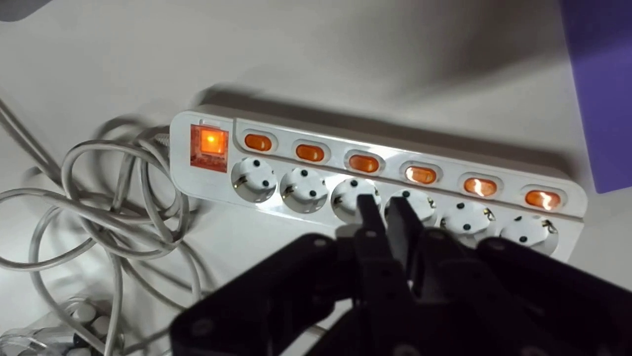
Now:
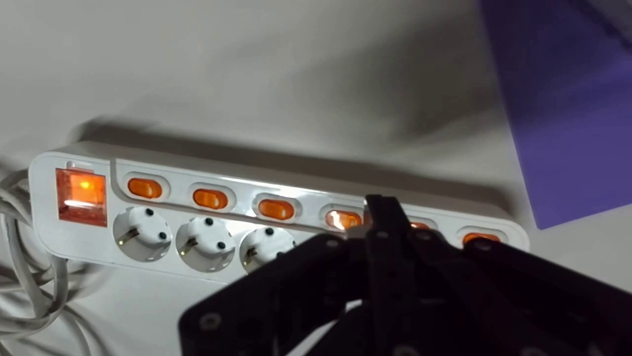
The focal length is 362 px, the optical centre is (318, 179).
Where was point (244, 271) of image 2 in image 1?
[334, 215]
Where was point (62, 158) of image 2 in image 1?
[196, 117]
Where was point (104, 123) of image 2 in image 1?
[221, 90]
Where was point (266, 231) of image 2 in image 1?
[351, 183]
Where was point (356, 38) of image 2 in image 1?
[440, 18]
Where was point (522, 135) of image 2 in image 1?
[588, 106]
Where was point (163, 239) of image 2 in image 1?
[265, 186]
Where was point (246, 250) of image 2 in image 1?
[334, 198]
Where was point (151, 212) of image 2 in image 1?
[258, 163]
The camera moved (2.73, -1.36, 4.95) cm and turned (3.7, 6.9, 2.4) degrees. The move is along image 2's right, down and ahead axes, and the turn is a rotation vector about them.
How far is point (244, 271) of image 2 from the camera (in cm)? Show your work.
In image 1: (334, 215)
Lens distortion: small
With the camera's turn undone = (334, 215) rotated by (-3.7, -6.9, -2.4) degrees = (292, 239)
Shift in x = 292 - 244 = 48 px
Pixels from centre = 292 - 318 = -26 px
Depth = (focal length * move right - pixels from centre * move ahead) / shift = (362 * 2.73 - (-26) * 4.95) / 48 = (988.26 - (-128.7)) / 48 = 1116.96 / 48 = 23.3 cm
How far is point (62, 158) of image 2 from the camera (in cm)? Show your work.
In image 1: (196, 117)
Lens distortion: small
With the camera's turn undone = (196, 117) rotated by (-3.7, -6.9, -2.4) degrees = (144, 145)
Shift in x = 144 - 62 = 82 px
Pixels from centre = 144 - 318 = -174 px
Depth = (focal length * move right - pixels from centre * move ahead) / shift = (362 * 2.73 - (-174) * 4.95) / 82 = (988.26 - (-861.3)) / 82 = 1849.56 / 82 = 22.6 cm
